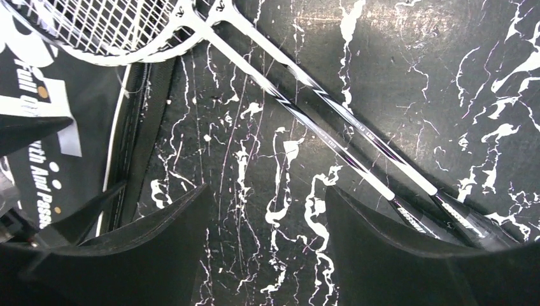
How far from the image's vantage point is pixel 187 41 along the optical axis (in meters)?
0.208

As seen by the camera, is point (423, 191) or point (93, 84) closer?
point (423, 191)

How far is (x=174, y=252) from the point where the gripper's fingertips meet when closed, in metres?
0.064

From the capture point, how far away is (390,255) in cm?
7.0

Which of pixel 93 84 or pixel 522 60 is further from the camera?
pixel 93 84

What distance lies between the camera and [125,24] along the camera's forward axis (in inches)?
8.83

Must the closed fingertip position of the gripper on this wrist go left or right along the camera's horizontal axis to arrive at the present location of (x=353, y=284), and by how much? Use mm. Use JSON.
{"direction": "right", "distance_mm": 32}

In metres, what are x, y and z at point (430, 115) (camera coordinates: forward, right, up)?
(0.207, 0.121, 0.030)

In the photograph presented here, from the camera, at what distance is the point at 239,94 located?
23.6cm

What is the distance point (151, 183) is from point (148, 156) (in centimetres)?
3.3

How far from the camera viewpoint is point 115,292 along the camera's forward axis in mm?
60

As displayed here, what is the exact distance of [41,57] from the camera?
0.836 feet

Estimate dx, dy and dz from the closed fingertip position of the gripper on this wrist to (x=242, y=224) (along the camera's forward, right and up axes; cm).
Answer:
(14.1, -2.8, -5.2)

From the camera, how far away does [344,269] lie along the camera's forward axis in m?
0.114

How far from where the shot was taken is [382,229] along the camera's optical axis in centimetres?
8.7

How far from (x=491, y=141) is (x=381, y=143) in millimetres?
78

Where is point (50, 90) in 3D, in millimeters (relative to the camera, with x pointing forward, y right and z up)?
(267, -216, 65)

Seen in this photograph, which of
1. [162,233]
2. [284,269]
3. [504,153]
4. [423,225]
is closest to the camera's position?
[162,233]

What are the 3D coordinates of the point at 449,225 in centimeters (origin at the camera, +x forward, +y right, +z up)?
(23.4, 15.3, -6.0)

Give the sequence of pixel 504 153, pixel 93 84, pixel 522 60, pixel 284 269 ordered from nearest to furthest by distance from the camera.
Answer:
pixel 522 60 → pixel 504 153 → pixel 93 84 → pixel 284 269

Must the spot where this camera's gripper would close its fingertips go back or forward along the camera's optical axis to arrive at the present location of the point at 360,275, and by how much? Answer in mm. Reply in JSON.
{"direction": "back", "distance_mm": 57}

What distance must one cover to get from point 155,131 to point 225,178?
8.3 centimetres

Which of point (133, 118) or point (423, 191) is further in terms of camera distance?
point (133, 118)

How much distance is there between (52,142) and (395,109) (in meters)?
0.345

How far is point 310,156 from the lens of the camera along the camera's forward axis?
24.3cm

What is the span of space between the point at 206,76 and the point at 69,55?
13.0 cm

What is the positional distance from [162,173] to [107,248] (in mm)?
239
